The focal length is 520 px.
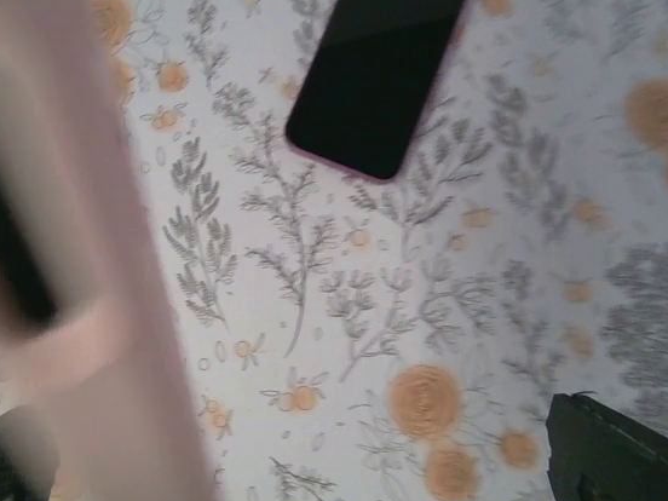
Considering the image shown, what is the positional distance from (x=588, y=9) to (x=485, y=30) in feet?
0.21

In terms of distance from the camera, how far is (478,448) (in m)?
0.29

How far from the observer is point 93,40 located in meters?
0.30

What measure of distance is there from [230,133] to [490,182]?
153mm

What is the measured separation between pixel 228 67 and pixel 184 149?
5.6cm

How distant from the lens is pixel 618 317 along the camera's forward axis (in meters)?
0.30

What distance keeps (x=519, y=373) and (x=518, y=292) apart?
0.04 m

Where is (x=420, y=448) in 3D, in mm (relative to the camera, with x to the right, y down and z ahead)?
(46, 106, 283)

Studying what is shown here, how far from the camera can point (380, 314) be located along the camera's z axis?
11.45 inches

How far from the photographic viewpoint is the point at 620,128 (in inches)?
12.44

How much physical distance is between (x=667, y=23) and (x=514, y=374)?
0.763 ft

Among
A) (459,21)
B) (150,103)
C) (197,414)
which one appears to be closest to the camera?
(197,414)

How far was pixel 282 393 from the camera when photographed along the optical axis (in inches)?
11.07

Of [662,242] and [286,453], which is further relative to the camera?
[662,242]

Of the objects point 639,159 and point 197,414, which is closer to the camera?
point 197,414

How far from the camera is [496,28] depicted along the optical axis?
0.32 m

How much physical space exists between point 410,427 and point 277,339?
3.39 inches

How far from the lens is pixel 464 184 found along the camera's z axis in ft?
1.00

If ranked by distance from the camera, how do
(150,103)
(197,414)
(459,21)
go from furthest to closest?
(459,21), (150,103), (197,414)

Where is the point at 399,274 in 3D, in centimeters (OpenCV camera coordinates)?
(3.6, 1.3, 29.5)

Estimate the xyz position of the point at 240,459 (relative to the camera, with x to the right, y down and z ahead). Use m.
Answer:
(-0.050, 0.112, 0.275)

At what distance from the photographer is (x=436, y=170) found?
0.30m

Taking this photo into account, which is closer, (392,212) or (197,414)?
(197,414)
